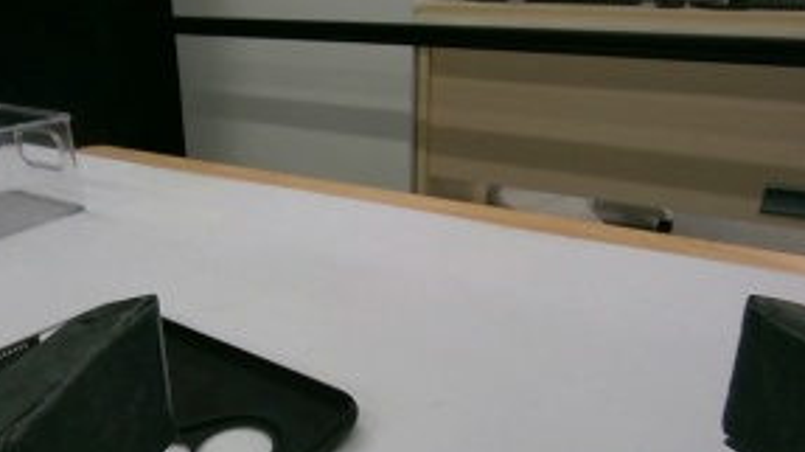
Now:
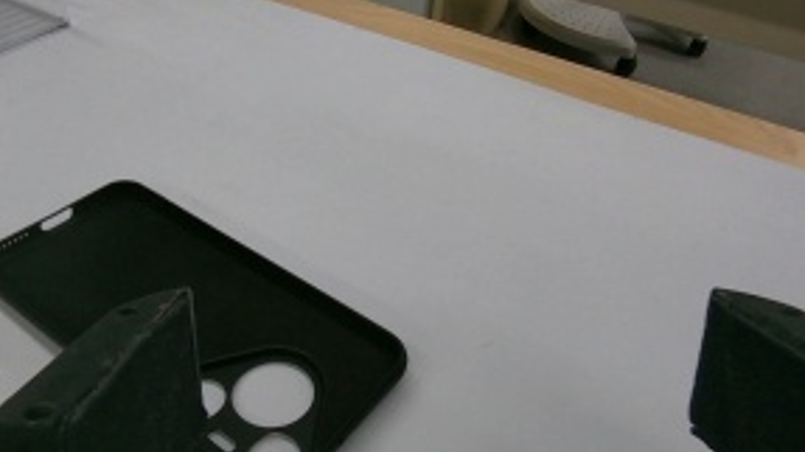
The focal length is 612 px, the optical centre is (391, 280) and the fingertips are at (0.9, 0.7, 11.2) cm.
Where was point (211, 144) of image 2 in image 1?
[197, 278]
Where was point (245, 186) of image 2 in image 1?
[223, 304]
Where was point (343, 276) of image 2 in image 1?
[309, 364]
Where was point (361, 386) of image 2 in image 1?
[315, 436]
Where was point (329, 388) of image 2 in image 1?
[286, 441]
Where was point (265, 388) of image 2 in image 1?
[227, 447]
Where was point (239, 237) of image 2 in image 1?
[209, 333]
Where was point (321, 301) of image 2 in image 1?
[279, 374]
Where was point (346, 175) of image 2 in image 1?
[315, 291]
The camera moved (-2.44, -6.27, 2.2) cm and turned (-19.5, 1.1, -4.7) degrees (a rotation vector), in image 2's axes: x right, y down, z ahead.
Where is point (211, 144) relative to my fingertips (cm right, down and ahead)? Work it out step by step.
Match in image 1: (197, 278)
Lens distortion: small
With the camera's turn undone = (197, 278) rotated by (19.5, -1.1, 4.7) degrees = (180, 42)
Disparity in y = 42 − 144 = -102 px
Pixels from centre = 42 − 280 = -238 px
Depth = (focal length × move down − pixels from centre × move ahead) ÷ disparity = (612 × (-6.27) − (-238) × 2.2) ÷ (-102) = (-3837.24 − (-523.6)) ÷ (-102) = -3313.64 ÷ (-102) = 32.5 cm
Right of the camera = (x − centre x) × depth ÷ focal length = (211 − 391) × 32.5 ÷ 612 = -9.6 cm
Down from the camera = (y − centre y) × depth ÷ focal length = (144 − 280) × 32.5 ÷ 612 = -7.2 cm
From the fingertips = (right, down, depth) − fingertips = (-9.6, -7.2, 32.5) − (0.9, 0.7, 11.2) = (-10.5, -7.9, 21.3) cm
Between the fingers? no
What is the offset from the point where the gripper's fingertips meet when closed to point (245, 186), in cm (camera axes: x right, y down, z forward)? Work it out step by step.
Match in image 1: (223, 304)
Lens distortion: small
With the camera's turn undone = (223, 304) rotated by (19.5, -1.1, 4.7) degrees = (209, 74)
Disparity in y = 74 − 186 = -112 px
Pixels from centre = 74 − 280 = -206 px
Depth = (focal length × move down − pixels from centre × move ahead) ÷ disparity = (612 × (-6.27) − (-206) × 2.2) ÷ (-112) = (-3837.24 − (-453.2)) ÷ (-112) = -3384.04 ÷ (-112) = 30.2 cm
Right of the camera = (x − centre x) × depth ÷ focal length = (245 − 391) × 30.2 ÷ 612 = -7.2 cm
Down from the camera = (y − centre y) × depth ÷ focal length = (186 − 280) × 30.2 ÷ 612 = -4.6 cm
From the fingertips = (right, down, depth) − fingertips = (-7.2, -4.6, 30.2) − (0.9, 0.7, 11.2) = (-8.1, -5.3, 19.0) cm
Between the fingers? no
